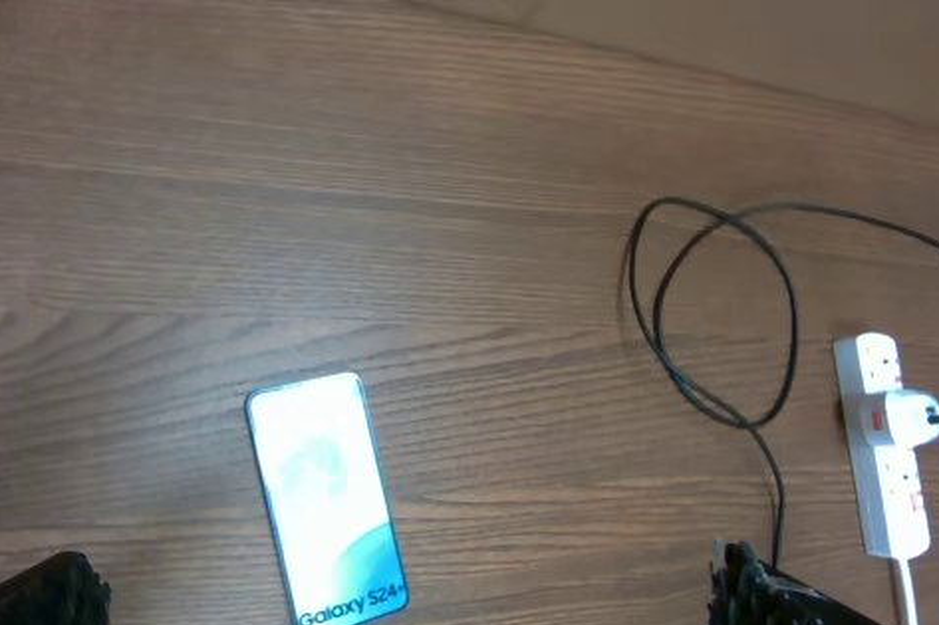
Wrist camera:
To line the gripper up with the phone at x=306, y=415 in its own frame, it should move 68 millimeters left and 142 millimeters down.
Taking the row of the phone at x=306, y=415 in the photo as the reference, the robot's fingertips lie below it.
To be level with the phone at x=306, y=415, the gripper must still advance 284 millimeters.
